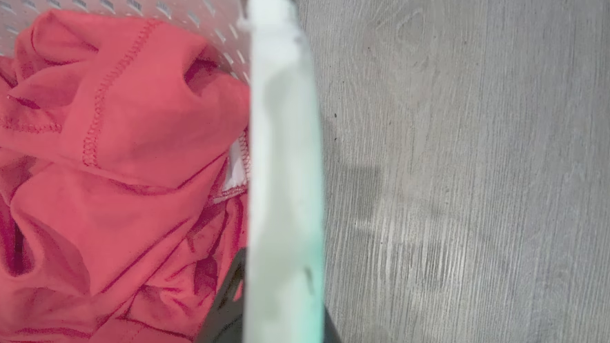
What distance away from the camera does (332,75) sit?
1.220 ft

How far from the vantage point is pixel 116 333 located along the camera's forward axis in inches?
5.55

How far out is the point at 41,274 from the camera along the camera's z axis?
0.13m

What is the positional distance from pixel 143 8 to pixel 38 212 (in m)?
0.10

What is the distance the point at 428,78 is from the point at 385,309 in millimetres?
234

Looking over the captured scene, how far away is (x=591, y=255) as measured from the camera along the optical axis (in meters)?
0.34

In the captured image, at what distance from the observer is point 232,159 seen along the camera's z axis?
0.15 metres

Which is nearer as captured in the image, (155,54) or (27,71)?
(155,54)

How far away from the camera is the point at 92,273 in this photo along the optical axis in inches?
5.27

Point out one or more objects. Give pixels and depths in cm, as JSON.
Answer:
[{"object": "garment", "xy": [65, 181], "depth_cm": 12.8}]

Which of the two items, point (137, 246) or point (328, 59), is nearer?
point (137, 246)

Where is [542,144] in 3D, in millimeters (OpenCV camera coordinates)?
(226, -25, 355)

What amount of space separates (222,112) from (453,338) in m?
0.33

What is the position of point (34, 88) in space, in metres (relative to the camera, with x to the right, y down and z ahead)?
(-0.114, -0.036, 0.133)

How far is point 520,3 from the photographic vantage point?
0.37m

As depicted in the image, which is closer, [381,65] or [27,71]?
[27,71]

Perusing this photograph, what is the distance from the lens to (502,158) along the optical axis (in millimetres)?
355

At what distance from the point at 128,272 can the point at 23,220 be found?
5.0cm
